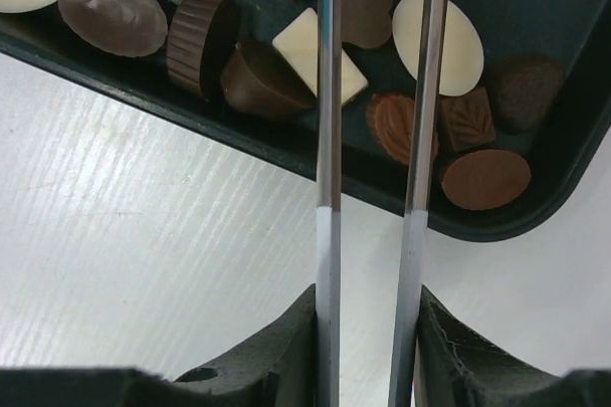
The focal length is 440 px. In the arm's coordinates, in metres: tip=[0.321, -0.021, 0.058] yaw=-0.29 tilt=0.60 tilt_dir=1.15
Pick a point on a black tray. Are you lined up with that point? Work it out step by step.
Black tray: pixel (597, 35)
Going straight down, the gripper lands at: (358, 248)
Offset right in the picture ~ 0.096 m
Offset up in the picture ~ 0.088 m
Picture right, in the arm's axes = (cos(yaw), sin(yaw)) = (cos(-0.29), sin(-0.29)) = (0.958, -0.286)
Picture up, in the arm's axes = (-sin(yaw), cos(yaw)) = (0.286, 0.958)
Move = offset right * picture right + offset up * picture up = 0.096 * (0.958, -0.286) + 0.088 * (0.286, 0.958) = (0.117, 0.057) m
Goal = tip + move = (0.321, -0.021) + (0.117, 0.057) = (0.438, 0.036) m
Length of the move = sqrt(0.117**2 + 0.057**2) = 0.130 m
Lined up (within 0.02 m)? 0.130 >= 0.02, so no
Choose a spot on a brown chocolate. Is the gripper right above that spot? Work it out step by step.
Brown chocolate: pixel (484, 178)
Going straight down, the gripper lands at: (358, 248)
Offset right in the picture ~ 0.050 m
Offset up in the picture ~ 0.034 m
Picture right, in the arm's axes = (cos(yaw), sin(yaw)) = (cos(-0.29), sin(-0.29)) = (0.958, -0.286)
Picture up, in the arm's axes = (-sin(yaw), cos(yaw)) = (0.286, 0.958)
Move = offset right * picture right + offset up * picture up = 0.050 * (0.958, -0.286) + 0.034 * (0.286, 0.958) = (0.058, 0.018) m
Goal = tip + move = (0.321, -0.021) + (0.058, 0.018) = (0.379, -0.003) m
Length of the move = sqrt(0.058**2 + 0.018**2) = 0.061 m
Lined up (within 0.02 m)? 0.061 >= 0.02, so no
